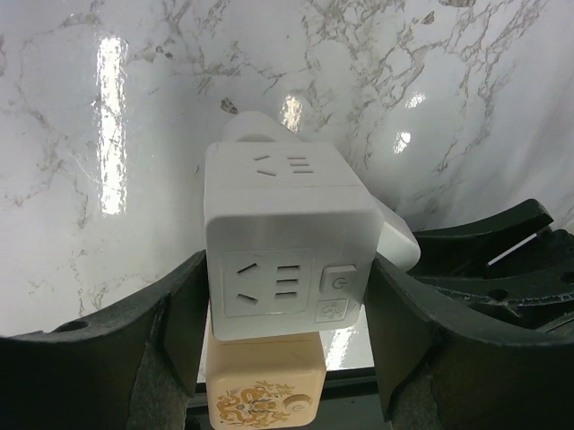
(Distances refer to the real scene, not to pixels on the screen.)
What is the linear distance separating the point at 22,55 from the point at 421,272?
0.258 metres

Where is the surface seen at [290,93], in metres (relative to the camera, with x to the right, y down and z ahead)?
(-0.001, -0.070, 0.200)

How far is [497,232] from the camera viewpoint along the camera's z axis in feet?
0.735

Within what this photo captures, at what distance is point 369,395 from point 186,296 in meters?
0.306

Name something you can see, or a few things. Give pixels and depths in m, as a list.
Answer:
- white cube (283, 242): 0.113 m

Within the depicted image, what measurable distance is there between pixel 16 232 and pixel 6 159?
0.138 feet

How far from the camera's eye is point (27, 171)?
18.0 cm

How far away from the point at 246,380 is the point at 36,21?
0.186m

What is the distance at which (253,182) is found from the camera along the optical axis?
12.2cm

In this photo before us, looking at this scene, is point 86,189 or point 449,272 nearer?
point 86,189

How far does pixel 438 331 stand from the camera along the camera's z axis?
0.240 ft

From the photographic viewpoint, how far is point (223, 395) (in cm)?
15.9

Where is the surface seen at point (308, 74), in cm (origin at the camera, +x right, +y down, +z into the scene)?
(1.0, -8.0, 19.8)

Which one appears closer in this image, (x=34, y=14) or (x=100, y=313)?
(x=100, y=313)

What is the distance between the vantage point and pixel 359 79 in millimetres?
207

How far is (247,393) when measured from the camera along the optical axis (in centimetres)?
16.2

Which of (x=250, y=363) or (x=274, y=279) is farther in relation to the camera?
(x=250, y=363)

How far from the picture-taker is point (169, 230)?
0.216 meters
